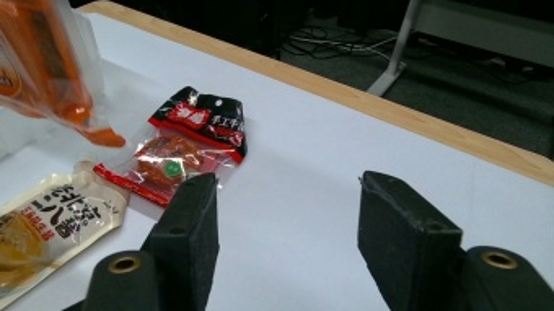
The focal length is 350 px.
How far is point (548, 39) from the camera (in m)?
1.35
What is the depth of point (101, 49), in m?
0.52
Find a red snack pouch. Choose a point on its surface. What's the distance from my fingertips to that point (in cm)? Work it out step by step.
Where the fingertips would meet: at (287, 201), depth: about 11.2 cm
Red snack pouch: at (193, 137), depth: about 36.1 cm
Ahead = object depth - fingertip depth = 36.1 - 11.2 = 24.9 cm
Right of the fingertips: about -7.7 cm
Down from the fingertips: about -4.7 cm
Straight-line distance = sqrt(ahead^2 + right^2 + down^2) = sqrt(24.9^2 + (-7.7)^2 + (-4.7)^2) = 26.5 cm
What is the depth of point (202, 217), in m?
0.08
